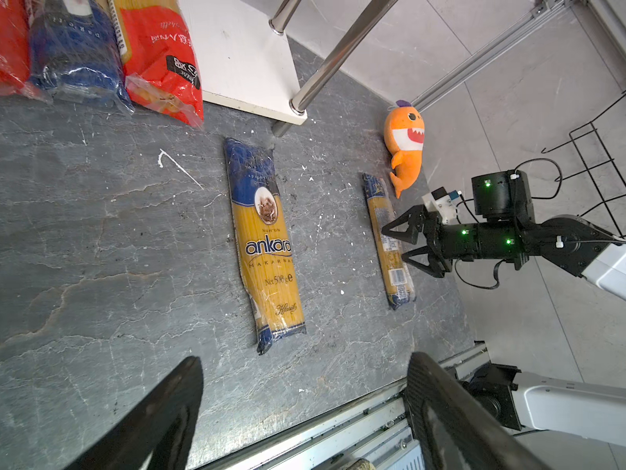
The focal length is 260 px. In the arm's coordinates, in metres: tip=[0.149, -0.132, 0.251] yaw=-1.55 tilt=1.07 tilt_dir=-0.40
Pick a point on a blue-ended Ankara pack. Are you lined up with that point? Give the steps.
Blue-ended Ankara pack: at (267, 244)
Where the gripper would land if lowered vertically: (161, 369)
Gap right in the image ~ 0.097 m
Gap up in the image ~ 0.141 m
Image right, in the arm's axes = (cos(yaw), sin(yaw)) = (cos(-1.55), sin(-1.55)) = (0.021, -1.000)
Image up, in the arm's axes = (-sin(yaw), cos(yaw)) = (1.000, 0.021)
Move = gap right * image right + gap up * image up = 0.097 * (0.021, -1.000) + 0.141 * (1.000, 0.021) = (0.143, -0.094) m
New position = tip + move = (0.149, -0.132) + (0.143, -0.094) = (0.292, -0.226) m
Distance to move = sqrt(0.143**2 + (-0.094)**2) = 0.171 m
Lined up (within 0.02 m)? 0.171 >= 0.02, so no
